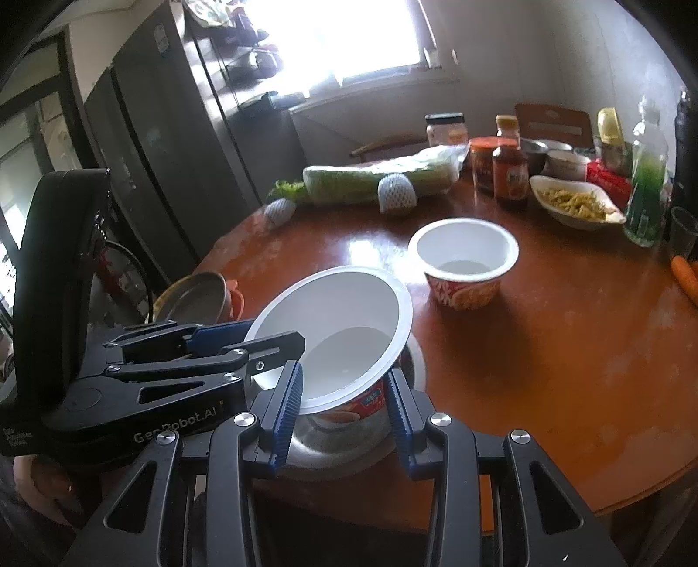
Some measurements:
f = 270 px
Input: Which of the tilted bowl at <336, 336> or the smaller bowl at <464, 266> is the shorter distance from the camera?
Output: tilted bowl
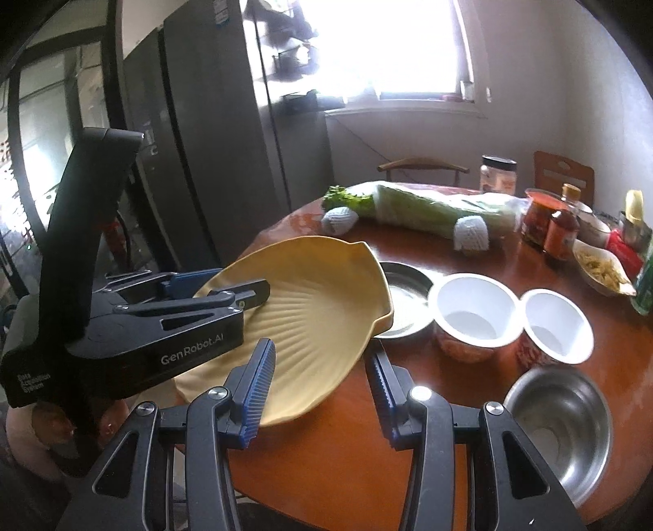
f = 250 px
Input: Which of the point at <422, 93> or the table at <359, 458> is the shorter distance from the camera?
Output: table at <359, 458>
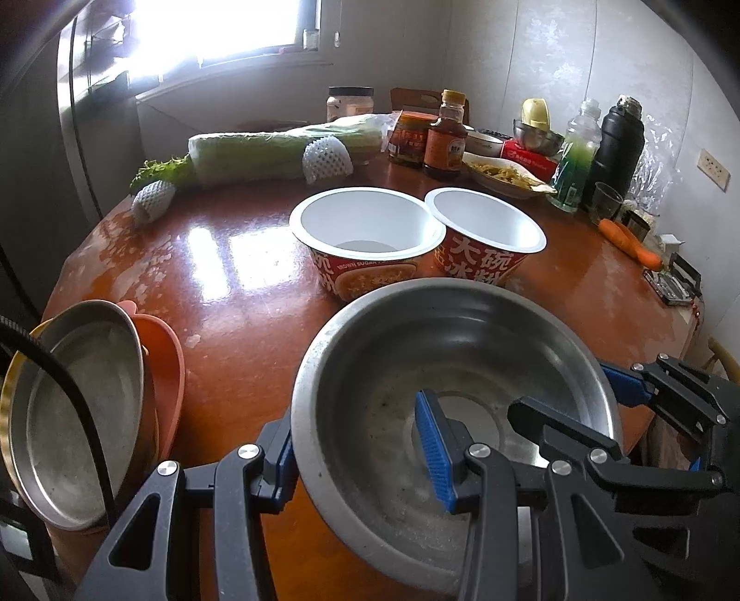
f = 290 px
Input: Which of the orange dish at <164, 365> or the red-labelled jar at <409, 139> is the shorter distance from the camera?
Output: orange dish
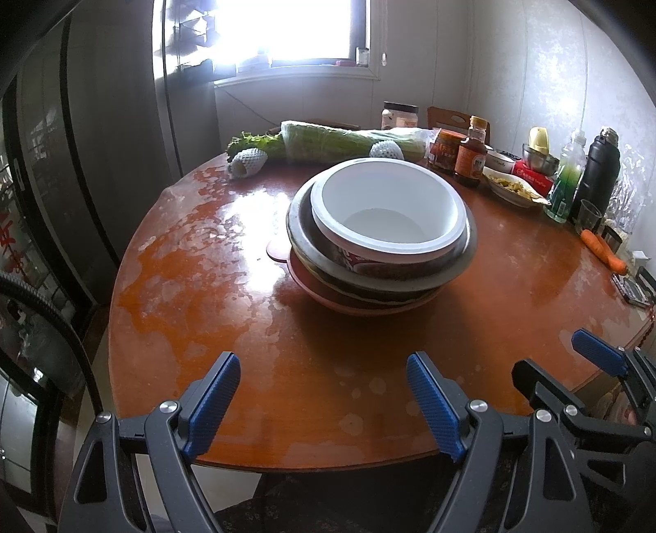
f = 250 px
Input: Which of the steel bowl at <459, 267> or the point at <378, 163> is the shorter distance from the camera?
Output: steel bowl at <459, 267>
